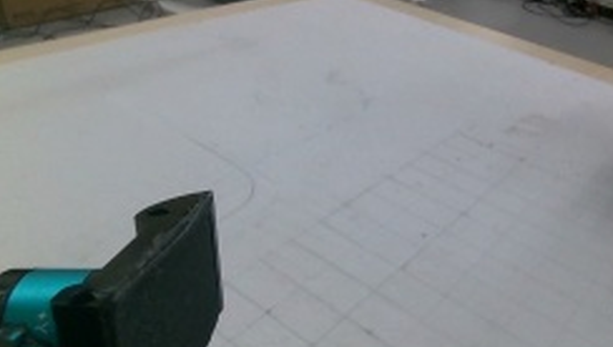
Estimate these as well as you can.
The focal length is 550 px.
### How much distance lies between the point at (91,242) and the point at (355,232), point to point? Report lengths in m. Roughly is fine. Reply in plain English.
Looks like 0.12 meters.

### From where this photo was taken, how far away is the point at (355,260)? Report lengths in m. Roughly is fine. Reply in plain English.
Roughly 0.24 meters.

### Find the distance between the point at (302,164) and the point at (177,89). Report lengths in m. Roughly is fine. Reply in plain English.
Straight line: 0.12 meters.

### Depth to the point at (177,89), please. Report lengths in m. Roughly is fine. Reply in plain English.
Depth: 0.38 meters.

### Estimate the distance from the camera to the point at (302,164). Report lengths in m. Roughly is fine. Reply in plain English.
The depth is 0.31 meters.

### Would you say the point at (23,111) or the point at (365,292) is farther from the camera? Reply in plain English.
It would be the point at (23,111).

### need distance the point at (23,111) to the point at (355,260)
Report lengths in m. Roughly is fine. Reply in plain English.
Looks like 0.22 meters.

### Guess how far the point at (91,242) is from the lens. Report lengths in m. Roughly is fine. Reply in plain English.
Somewhere near 0.25 meters.

